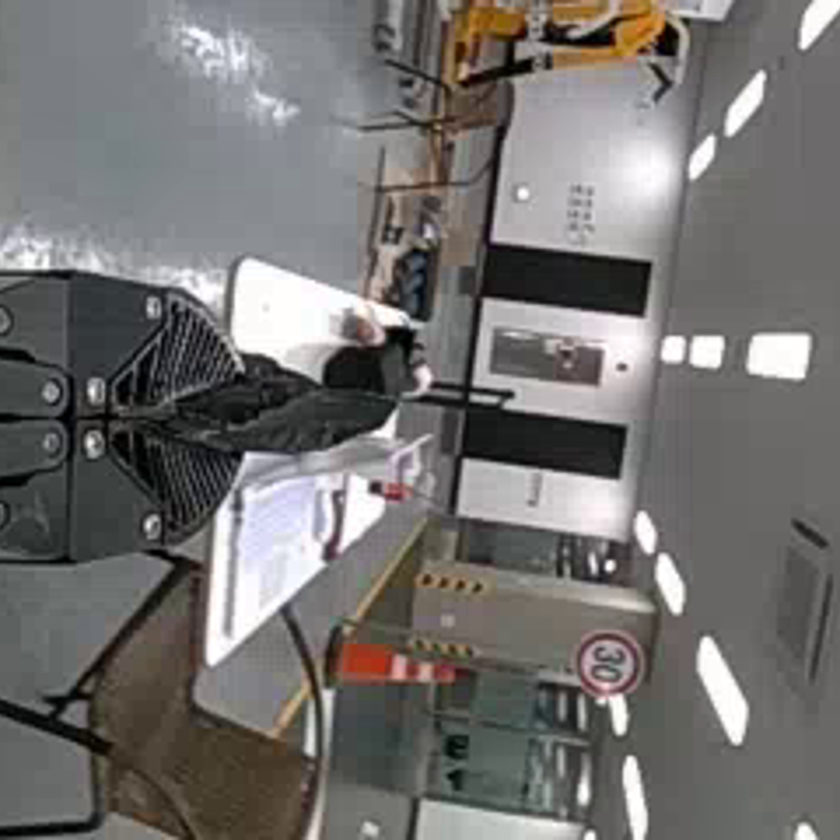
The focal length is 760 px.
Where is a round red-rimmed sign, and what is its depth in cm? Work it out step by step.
Position in the image: (610, 656)
Edge pixels: (575, 663), (642, 663)
Span in the image = 642 − 575 = 67 px
True span ≈ 44.6 cm
Depth = focal length × true span / span in the image = 760 × 44.6 / 67 = 505.9 cm
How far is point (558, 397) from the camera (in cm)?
969.7
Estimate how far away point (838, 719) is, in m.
3.462
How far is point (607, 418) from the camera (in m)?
9.654
